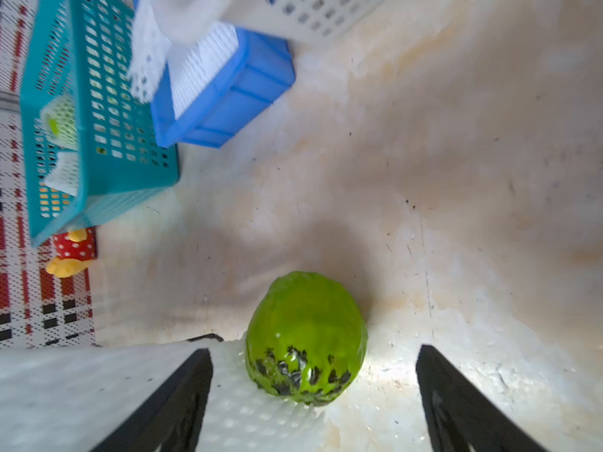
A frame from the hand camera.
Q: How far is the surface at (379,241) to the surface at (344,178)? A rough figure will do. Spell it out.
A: Five centimetres
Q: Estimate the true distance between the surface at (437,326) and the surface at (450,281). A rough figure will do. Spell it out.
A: Three centimetres
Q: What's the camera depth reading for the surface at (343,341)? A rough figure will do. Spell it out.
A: Fourteen centimetres
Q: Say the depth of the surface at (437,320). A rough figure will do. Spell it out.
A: Fifteen centimetres
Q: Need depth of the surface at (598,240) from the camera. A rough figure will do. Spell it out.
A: Eleven centimetres
